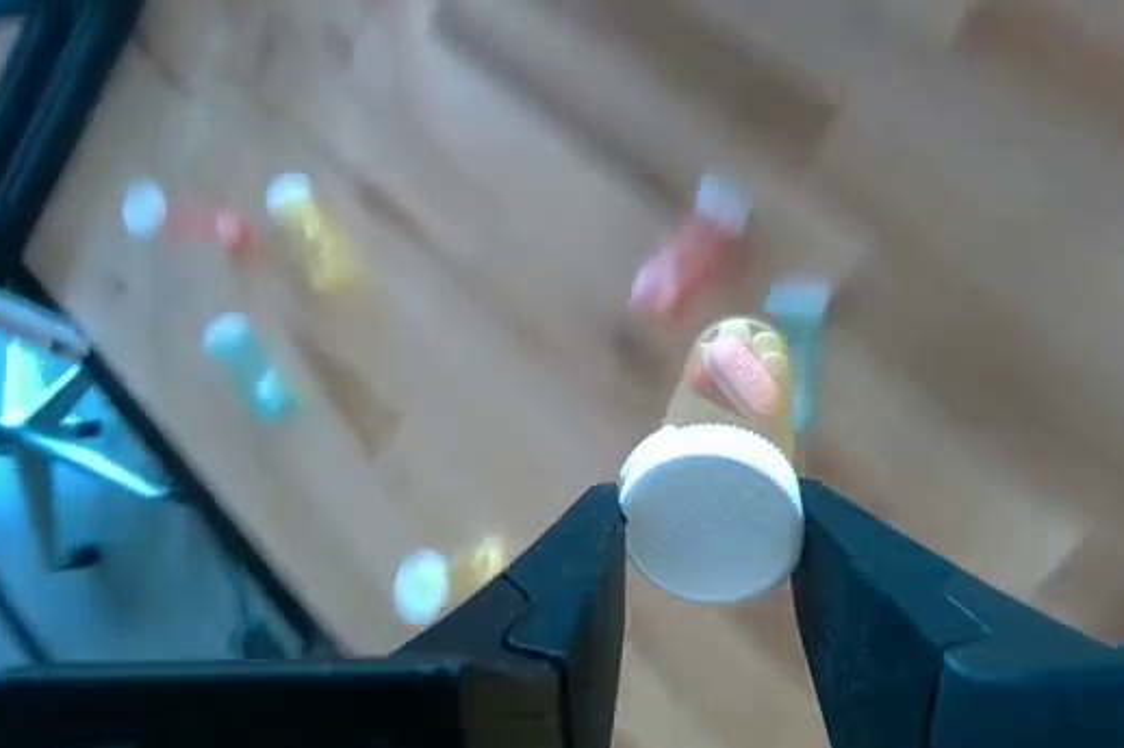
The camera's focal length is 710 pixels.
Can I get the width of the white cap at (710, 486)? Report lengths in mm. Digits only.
24
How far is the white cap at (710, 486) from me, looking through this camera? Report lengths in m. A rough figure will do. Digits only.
0.09
